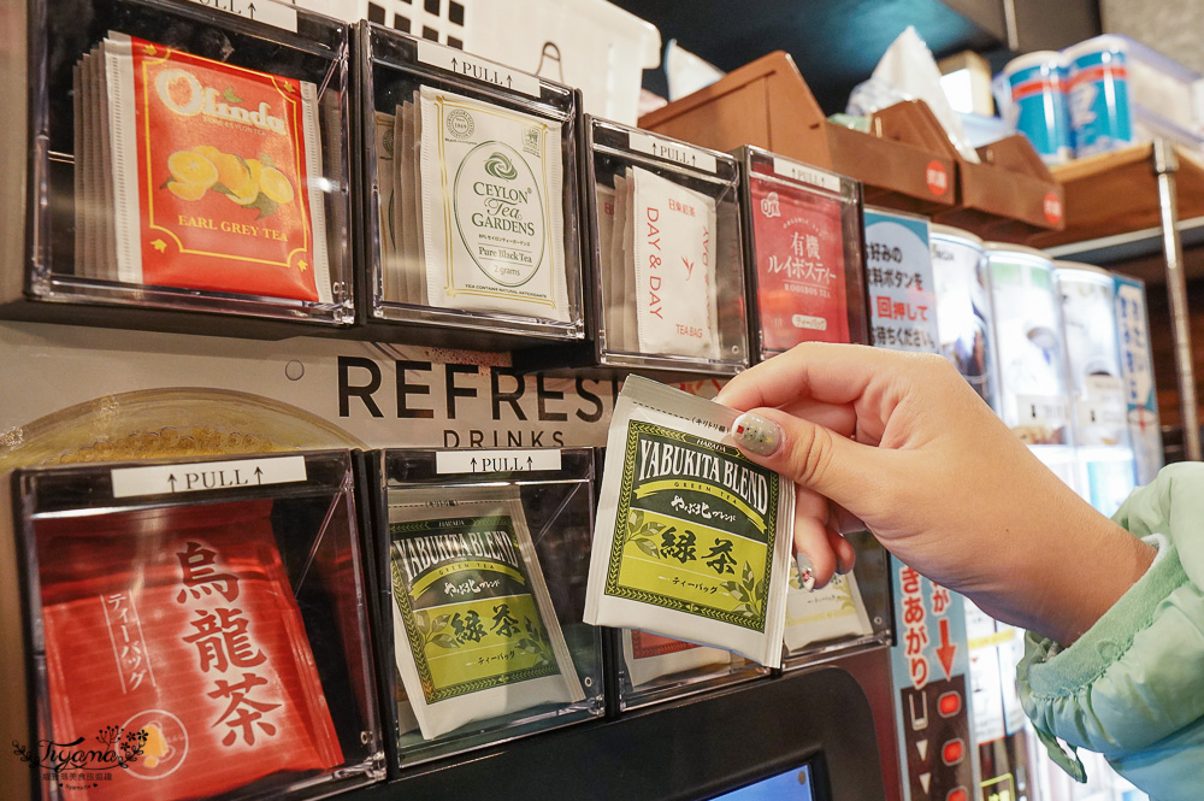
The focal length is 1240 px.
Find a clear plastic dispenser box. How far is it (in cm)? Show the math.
Location: (466, 198)
Opposite edges: (428, 41), (505, 347)
Apparent size = sqrt((505 - 428)**2 + (347 - 41)**2) = 316 px
Real size ~ 10.3 cm
Depth = focal length * real size / apparent size = 1240 * 10.3 / 316 = 40.4 cm
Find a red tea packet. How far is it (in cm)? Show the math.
Location: (213, 176)
Opposite edges: (119, 34), (297, 299)
Apparent size = sqrt((297 - 119)**2 + (299 - 34)**2) = 319 px
Real size ~ 9.1 cm
Depth = focal length * real size / apparent size = 1240 * 9.1 / 319 = 35.4 cm
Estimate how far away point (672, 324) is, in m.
0.46
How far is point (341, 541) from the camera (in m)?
0.37
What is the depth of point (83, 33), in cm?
33.7
